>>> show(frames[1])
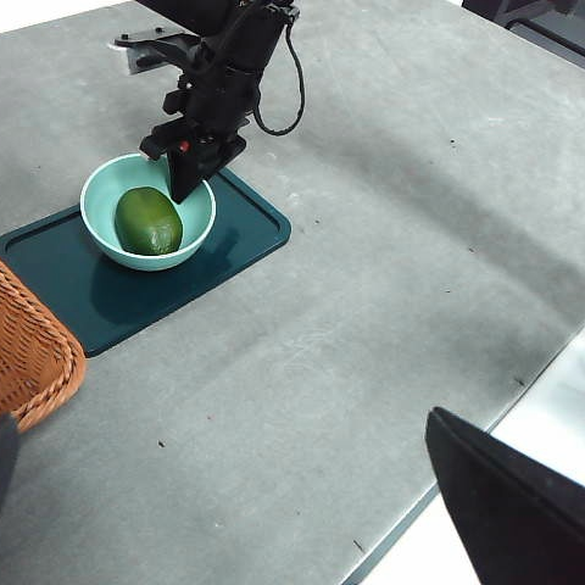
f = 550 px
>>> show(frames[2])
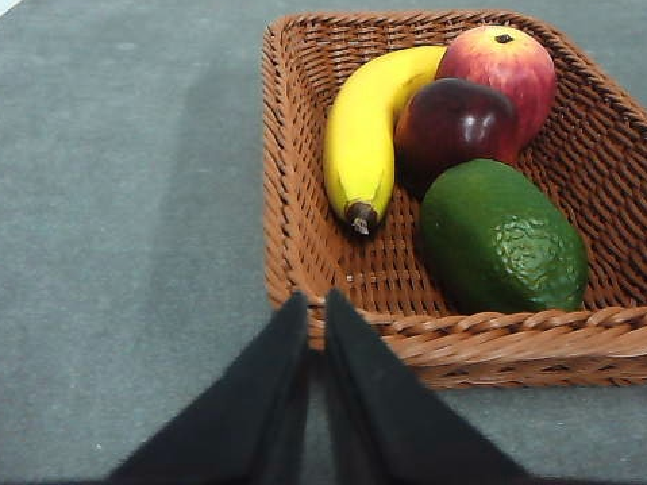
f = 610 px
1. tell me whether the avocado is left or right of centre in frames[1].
left
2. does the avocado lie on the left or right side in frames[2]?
right
